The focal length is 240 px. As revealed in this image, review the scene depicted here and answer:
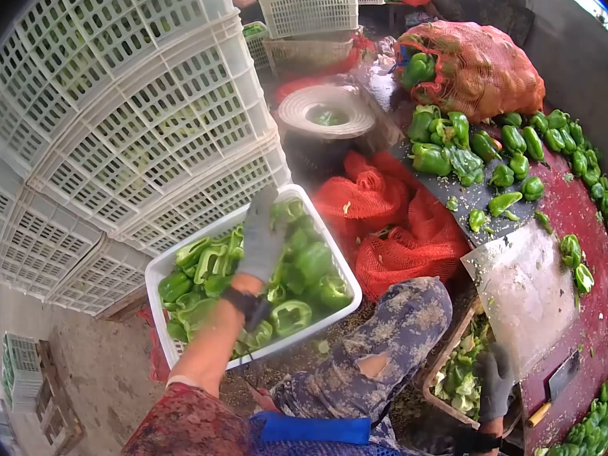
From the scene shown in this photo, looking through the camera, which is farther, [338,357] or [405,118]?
[405,118]

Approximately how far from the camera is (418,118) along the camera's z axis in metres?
0.593

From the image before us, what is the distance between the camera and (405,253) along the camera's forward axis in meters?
0.592

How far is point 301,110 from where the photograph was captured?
2.644ft

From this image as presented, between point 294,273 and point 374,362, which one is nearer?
point 374,362

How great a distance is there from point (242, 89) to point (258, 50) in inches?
46.48

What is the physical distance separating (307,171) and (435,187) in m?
0.484

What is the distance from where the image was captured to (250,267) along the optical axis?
1.310ft

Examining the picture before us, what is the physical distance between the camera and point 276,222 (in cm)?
43.1

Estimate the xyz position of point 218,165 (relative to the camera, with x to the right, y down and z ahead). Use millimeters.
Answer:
(-186, -136, 497)

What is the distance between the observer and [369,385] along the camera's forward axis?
292mm

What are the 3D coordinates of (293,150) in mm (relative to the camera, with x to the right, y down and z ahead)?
(-42, -287, 880)

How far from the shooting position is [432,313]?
0.293m

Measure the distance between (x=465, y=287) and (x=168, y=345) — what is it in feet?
2.534

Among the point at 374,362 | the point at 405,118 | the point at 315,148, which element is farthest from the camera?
the point at 315,148

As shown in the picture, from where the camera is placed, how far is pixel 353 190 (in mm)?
693

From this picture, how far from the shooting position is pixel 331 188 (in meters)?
0.731

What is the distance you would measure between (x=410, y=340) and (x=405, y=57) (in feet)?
2.395

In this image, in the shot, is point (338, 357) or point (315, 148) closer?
point (338, 357)

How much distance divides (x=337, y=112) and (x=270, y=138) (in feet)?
1.342

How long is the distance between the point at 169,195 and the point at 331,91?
703 mm

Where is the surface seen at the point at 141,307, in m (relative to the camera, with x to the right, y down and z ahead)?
(-0.649, 0.304, 0.773)

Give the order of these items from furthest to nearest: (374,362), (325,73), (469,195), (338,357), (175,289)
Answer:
(325,73), (175,289), (469,195), (338,357), (374,362)
